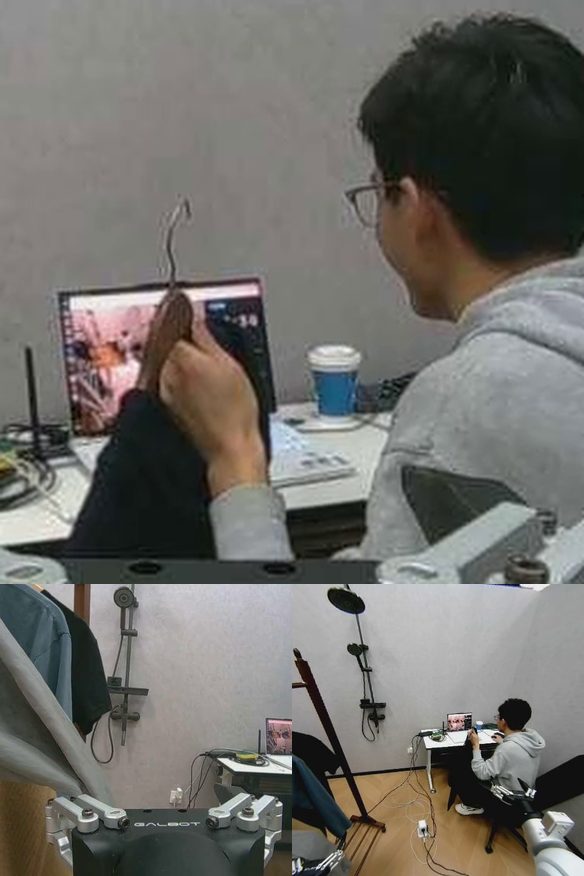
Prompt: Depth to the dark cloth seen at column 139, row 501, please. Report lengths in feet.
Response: 2.4 feet

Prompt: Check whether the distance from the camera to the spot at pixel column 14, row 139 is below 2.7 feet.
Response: no

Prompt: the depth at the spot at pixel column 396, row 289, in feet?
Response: 5.8 feet

